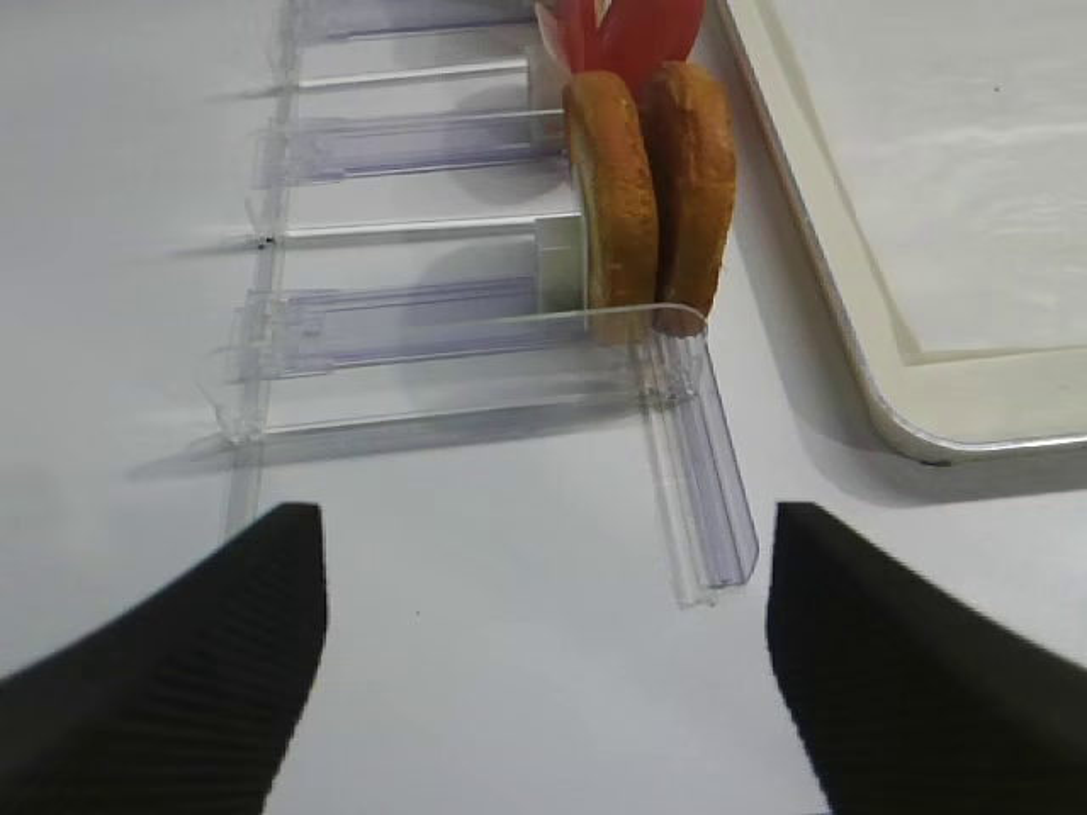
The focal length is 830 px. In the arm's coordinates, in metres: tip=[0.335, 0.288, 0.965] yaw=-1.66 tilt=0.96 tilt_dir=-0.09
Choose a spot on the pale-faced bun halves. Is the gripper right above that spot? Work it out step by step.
Pale-faced bun halves: pixel (698, 191)
Where the gripper would land: (548, 752)
Gap right in the picture ≈ 0.049 m
Gap up in the picture ≈ 0.146 m
Picture right, in the arm's axes = (cos(yaw), sin(yaw)) = (cos(-1.66), sin(-1.66)) = (-0.089, -0.996)
Picture up, in the arm's axes = (-sin(yaw), cos(yaw)) = (0.996, -0.089)
Move = gap right × picture right + gap up × picture up = 0.049 × (-0.089, -0.996) + 0.146 × (0.996, -0.089) = (0.141, -0.062) m
New position = tip + move = (0.335, 0.288) + (0.141, -0.062) = (0.476, 0.226) m
Distance to move = √(0.141² + (-0.062)²) = 0.154 m
Lined up (within 0.02 m)? 0.154 ≥ 0.02, so no
